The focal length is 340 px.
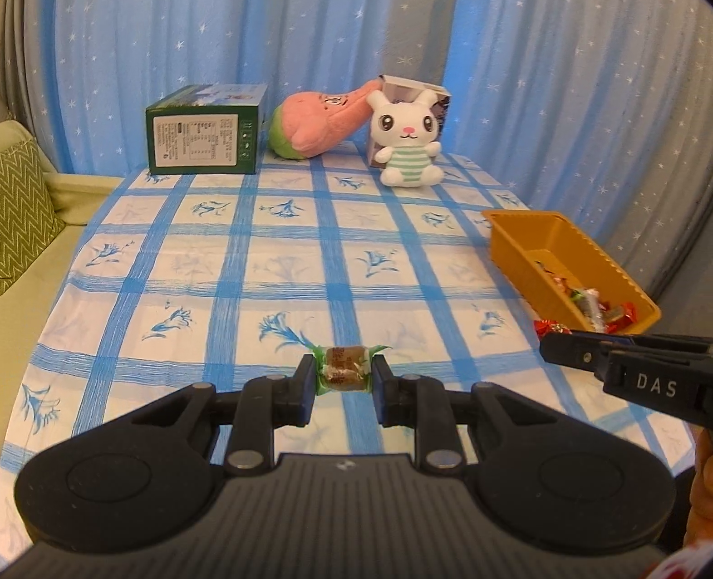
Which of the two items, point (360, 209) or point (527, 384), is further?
point (360, 209)

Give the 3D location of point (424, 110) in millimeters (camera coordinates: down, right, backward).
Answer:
(-321, 125, -541)

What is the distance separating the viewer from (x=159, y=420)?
7.6 centimetres

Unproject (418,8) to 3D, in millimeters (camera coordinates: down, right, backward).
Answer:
(-639, 150, -569)

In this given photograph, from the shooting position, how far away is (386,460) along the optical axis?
6.1cm

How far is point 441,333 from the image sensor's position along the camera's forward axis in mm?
361

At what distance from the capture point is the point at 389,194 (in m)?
0.575

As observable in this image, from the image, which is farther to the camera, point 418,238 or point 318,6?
point 318,6

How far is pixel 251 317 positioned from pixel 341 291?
107 mm

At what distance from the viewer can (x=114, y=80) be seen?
0.724 meters

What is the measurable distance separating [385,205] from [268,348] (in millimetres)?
329

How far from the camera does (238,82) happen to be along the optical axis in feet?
2.489

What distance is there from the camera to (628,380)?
10.5cm

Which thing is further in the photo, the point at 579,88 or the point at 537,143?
the point at 537,143

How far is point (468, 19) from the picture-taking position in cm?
63.2

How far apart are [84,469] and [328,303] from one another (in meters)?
0.323

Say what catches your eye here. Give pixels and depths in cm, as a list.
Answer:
- orange tray (518, 247): 40.1 cm
- white rabbit plush (409, 139): 54.8 cm
- green box (205, 130): 48.2 cm

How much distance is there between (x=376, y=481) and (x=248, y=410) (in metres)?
0.039
